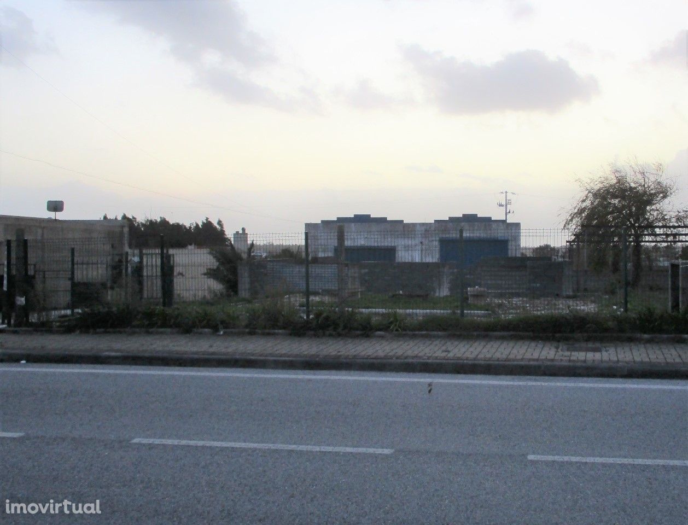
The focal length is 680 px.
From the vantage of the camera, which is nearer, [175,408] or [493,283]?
[175,408]

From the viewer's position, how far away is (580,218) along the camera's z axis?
94.6ft

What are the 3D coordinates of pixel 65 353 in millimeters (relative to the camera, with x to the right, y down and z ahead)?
(-4831, 1582, 11836)

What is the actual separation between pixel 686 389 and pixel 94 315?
36.8ft

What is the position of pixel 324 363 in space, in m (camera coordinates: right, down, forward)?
(-0.32, 1.60, 10.80)

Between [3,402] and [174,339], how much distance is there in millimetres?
4978

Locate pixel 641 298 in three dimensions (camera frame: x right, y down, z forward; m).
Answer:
(5.59, 0.68, 12.80)

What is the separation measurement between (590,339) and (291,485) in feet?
27.5

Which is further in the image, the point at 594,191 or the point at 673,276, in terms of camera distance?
the point at 594,191

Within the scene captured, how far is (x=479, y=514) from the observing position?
15.5 feet

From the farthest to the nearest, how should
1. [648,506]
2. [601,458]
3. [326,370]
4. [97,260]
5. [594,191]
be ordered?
[594,191]
[97,260]
[326,370]
[601,458]
[648,506]

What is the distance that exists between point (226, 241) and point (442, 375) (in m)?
6.45

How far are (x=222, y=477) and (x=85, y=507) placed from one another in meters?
1.08

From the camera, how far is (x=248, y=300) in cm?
1438

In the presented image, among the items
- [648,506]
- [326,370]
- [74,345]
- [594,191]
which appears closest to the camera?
[648,506]

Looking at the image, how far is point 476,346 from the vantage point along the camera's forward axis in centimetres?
1186

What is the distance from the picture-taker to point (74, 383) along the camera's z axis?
9.52 meters

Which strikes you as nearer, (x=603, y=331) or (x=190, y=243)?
(x=603, y=331)

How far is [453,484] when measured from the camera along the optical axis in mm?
5312

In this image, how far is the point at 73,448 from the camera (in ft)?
20.7

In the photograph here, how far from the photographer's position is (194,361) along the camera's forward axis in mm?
11242

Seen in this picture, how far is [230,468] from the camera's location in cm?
577

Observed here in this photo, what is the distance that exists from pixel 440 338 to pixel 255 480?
776 centimetres
